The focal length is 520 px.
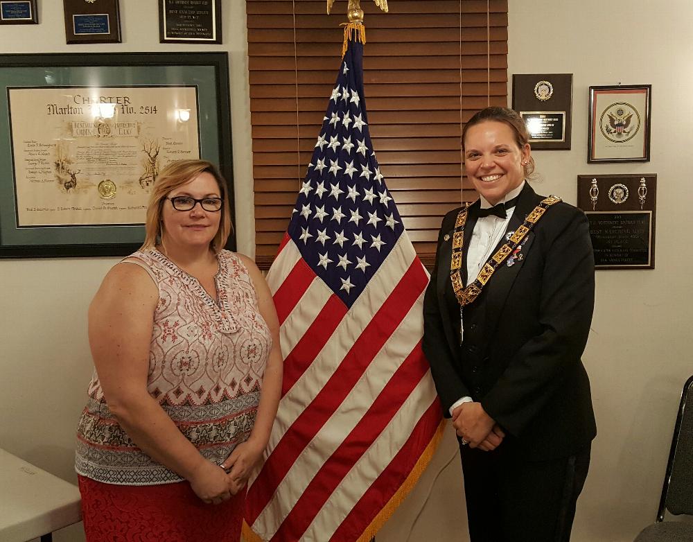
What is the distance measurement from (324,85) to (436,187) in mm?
564

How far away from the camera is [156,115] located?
193cm

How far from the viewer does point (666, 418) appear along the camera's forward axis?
2031 millimetres

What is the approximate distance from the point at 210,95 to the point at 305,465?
1.36 m

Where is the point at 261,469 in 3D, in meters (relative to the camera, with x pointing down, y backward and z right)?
(0.67, -1.74, -0.28)

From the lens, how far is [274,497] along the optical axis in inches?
67.6

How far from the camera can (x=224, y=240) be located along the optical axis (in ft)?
4.90

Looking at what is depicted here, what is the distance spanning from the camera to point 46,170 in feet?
6.37

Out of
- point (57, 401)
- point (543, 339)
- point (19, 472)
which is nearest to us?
point (543, 339)

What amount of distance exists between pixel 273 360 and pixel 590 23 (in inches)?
65.8

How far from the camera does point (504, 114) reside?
1403mm

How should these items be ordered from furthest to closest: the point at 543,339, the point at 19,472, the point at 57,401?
the point at 57,401 > the point at 19,472 > the point at 543,339

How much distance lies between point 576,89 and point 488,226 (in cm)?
85

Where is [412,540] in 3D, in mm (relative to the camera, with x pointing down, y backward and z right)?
(1081, -2084, 266)

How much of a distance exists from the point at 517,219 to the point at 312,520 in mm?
1135

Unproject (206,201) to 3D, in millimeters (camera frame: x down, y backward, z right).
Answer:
(-184, -1371, -369)

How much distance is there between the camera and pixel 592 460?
205 centimetres

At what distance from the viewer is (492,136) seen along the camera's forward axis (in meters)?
1.39

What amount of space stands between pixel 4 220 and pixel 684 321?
8.59 feet

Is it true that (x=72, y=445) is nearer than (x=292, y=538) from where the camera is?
No

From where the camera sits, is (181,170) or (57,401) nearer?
(181,170)

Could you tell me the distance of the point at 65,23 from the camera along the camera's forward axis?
189 centimetres

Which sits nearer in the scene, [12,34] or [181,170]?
[181,170]
